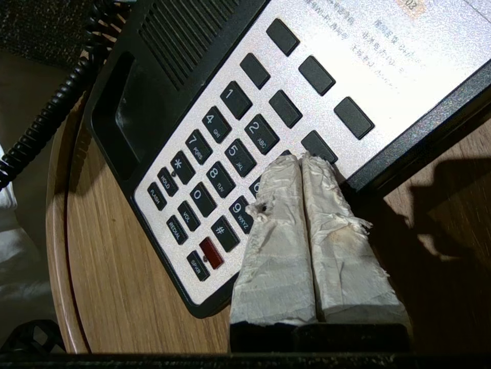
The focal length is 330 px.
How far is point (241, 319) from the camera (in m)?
0.07
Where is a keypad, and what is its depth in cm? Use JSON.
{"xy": [241, 159], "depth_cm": 14.5}
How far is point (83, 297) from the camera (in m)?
0.28
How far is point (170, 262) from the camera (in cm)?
17.8
